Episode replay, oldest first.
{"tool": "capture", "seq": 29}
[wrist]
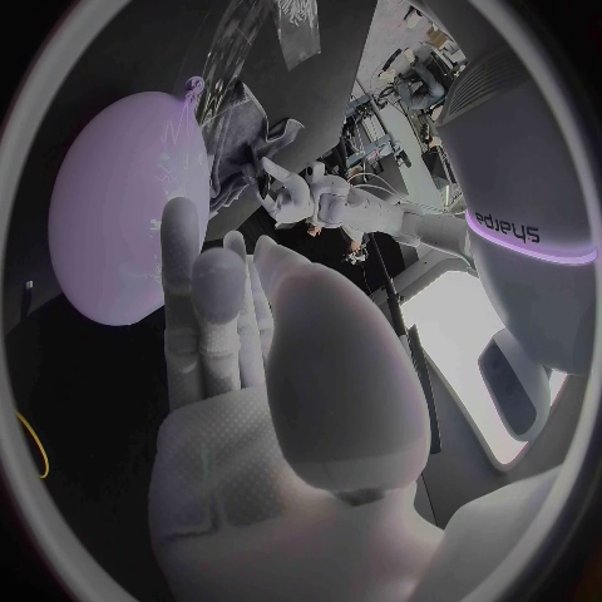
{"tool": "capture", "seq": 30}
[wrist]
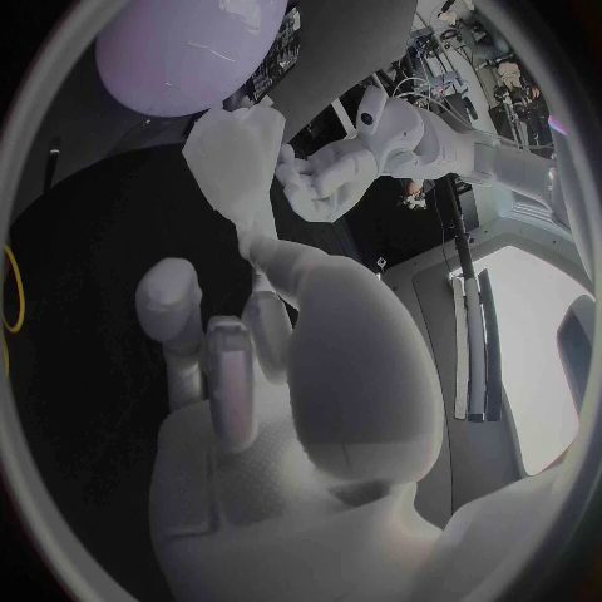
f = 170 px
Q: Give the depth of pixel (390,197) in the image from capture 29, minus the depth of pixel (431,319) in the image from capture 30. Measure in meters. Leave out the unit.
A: -0.33
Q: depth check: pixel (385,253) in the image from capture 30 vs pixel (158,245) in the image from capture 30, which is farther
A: pixel (385,253) in the image from capture 30
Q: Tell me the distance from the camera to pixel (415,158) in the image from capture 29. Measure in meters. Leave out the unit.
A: 2.23
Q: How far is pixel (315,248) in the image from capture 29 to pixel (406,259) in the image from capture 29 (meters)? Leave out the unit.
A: 1.82
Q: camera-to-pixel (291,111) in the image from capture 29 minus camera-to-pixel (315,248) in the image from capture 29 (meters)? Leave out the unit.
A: -2.80
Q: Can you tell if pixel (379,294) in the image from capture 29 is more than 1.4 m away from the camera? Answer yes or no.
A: Yes.
